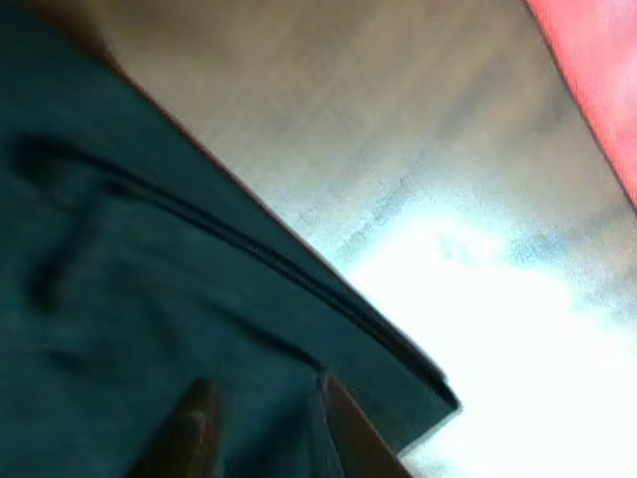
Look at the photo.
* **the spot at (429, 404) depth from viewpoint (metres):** 0.20
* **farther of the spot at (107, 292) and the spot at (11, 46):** spot at (107, 292)
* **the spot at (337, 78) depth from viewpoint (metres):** 0.16
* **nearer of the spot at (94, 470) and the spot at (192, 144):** spot at (192, 144)
